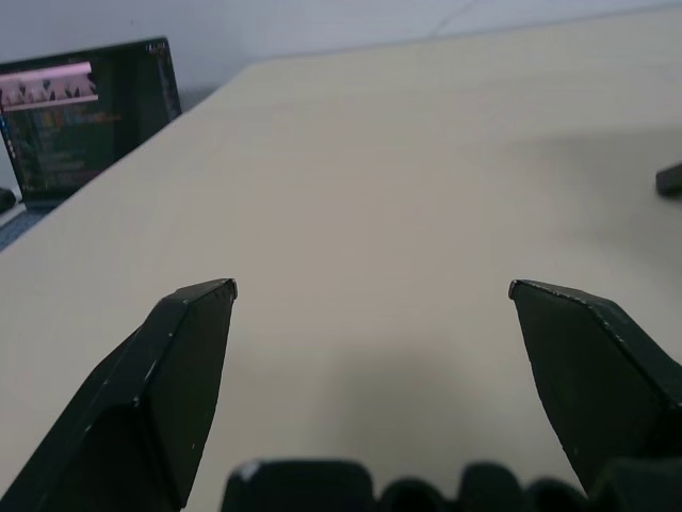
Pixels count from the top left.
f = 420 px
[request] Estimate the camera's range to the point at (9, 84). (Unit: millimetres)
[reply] 727
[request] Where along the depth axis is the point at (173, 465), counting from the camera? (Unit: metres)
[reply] 0.066
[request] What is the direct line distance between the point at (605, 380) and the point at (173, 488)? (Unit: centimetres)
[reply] 7.3
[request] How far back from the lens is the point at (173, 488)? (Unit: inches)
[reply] 2.6
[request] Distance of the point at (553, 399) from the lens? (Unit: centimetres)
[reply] 8.4
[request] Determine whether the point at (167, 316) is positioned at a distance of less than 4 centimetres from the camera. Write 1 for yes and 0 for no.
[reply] 0
